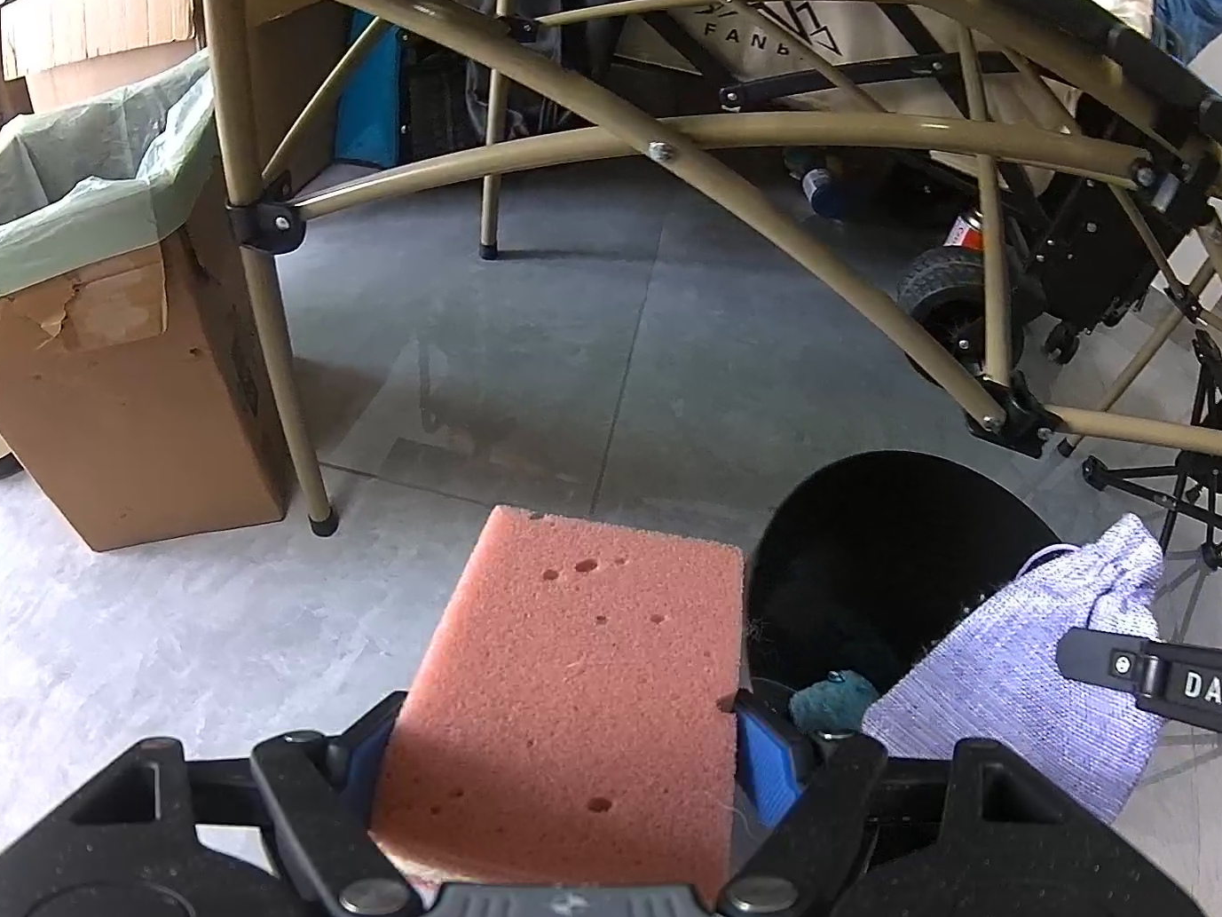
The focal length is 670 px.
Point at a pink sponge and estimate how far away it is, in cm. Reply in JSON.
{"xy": [563, 742], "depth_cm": 12.0}
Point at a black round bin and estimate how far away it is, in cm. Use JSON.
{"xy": [884, 545], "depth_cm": 35.5}
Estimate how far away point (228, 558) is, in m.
0.523
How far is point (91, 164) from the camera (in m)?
0.376
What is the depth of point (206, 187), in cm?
31.7
